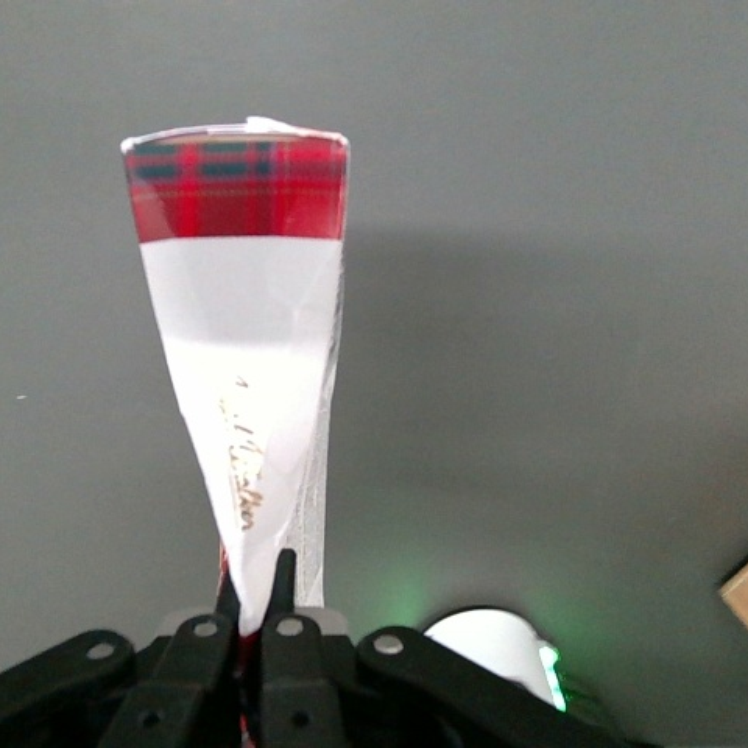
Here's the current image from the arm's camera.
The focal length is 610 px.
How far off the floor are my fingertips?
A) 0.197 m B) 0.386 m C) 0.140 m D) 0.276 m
B
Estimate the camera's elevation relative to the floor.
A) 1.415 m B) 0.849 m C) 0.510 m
C
